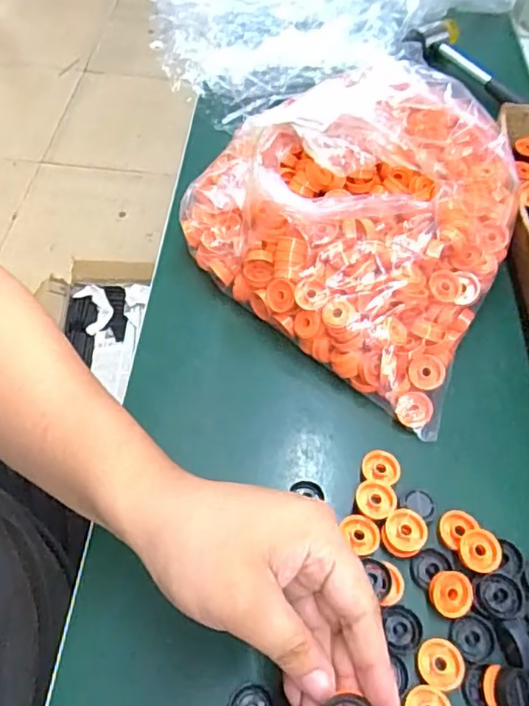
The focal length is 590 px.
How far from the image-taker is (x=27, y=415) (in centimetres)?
30.8

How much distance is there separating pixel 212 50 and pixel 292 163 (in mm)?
289

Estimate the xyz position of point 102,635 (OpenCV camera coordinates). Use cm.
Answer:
(-9.8, 17.0, 35.8)

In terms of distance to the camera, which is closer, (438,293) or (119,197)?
(438,293)

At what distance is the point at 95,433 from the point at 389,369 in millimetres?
221

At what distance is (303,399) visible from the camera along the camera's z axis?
0.451m

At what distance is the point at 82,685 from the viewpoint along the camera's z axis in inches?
13.59

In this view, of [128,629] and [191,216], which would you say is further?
[191,216]

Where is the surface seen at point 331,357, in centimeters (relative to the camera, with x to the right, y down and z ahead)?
(5.0, 0.3, 44.5)

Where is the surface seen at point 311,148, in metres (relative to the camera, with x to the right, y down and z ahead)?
(0.037, -0.161, 0.454)

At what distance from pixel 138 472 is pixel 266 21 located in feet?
2.032

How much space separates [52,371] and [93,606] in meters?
0.152

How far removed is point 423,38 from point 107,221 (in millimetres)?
1139

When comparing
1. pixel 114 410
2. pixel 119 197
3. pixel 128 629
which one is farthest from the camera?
pixel 119 197

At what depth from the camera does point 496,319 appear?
0.485 m

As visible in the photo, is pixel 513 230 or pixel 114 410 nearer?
pixel 114 410

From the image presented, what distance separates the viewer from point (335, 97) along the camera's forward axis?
519mm

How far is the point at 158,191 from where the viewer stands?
5.345ft

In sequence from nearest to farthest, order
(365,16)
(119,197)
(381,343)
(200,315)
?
(381,343), (200,315), (365,16), (119,197)

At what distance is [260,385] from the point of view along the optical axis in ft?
1.493

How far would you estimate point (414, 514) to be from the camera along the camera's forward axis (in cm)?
38.3

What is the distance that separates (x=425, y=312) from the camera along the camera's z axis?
0.441 meters

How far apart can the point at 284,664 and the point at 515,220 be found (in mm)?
396
